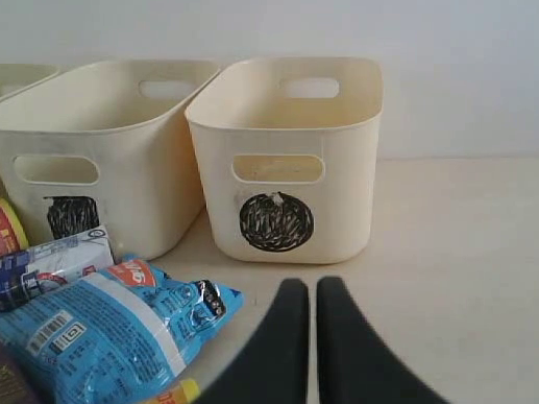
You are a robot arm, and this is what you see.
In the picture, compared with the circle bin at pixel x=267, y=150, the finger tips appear lower.
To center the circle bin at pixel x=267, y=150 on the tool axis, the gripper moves 4 centimeters to the left and 6 centimeters down.
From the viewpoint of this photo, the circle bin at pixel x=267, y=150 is 42 centimeters away.
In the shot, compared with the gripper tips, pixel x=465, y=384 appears lower.
